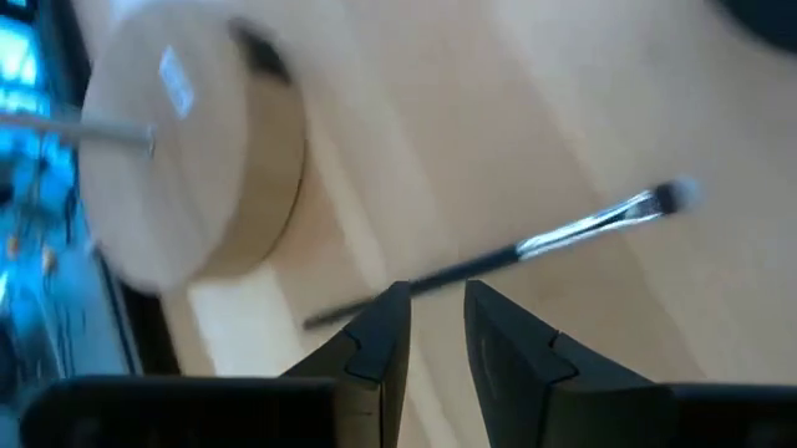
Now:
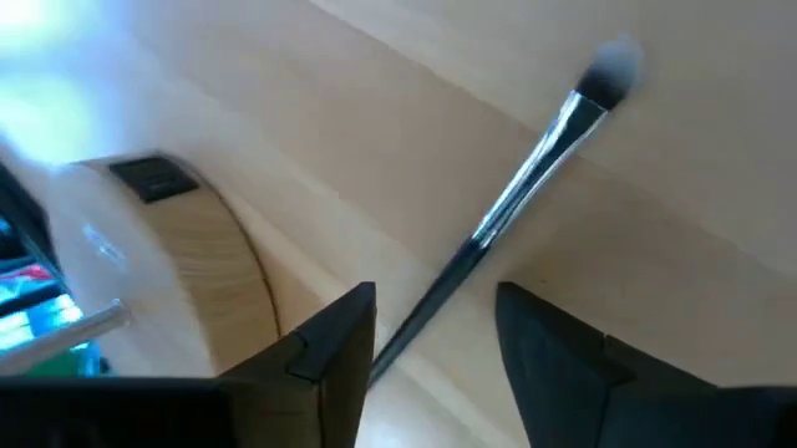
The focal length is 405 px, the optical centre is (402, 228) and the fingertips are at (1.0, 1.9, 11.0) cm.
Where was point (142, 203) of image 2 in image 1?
[247, 70]
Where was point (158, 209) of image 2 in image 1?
[254, 83]
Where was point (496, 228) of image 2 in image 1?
[534, 249]
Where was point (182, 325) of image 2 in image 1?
[214, 186]
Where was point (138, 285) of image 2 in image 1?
[190, 129]
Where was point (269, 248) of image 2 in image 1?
[318, 161]
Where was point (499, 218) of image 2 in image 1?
[544, 245]
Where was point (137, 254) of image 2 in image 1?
[214, 105]
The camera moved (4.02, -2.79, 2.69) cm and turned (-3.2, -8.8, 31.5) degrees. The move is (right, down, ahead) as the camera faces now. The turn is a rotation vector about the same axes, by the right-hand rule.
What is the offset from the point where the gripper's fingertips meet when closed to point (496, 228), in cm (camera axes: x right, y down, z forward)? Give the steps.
In image 1: (534, 249)
Lens distortion: small
With the camera's turn undone = (534, 249) rotated by (3.2, 8.8, -31.5) degrees = (589, 134)
Shift in y = 134 - 228 = -94 px
Pixels from centre = 134 - 228 = -94 px
Depth = (focal length * move down - pixels from centre * move ahead) / shift = (405 * (-2.79) - (-94) * 2.69) / (-94) = (-1129.95 - (-252.86)) / (-94) = -877.09 / (-94) = 9.3 cm
Right of the camera = (x - centre x) * depth / focal length = (496 - 402) * 9.3 / 405 = 2.2 cm
Down from the camera = (y - centre y) * depth / focal length = (228 - 228) * 9.3 / 405 = 0.0 cm
From the fingertips = (right, down, depth) - fingertips = (2.2, 0.0, 9.3) - (1.0, 1.9, 11.0) = (1.2, -1.9, -1.7) cm
Would the fingertips close on that exact spot? no
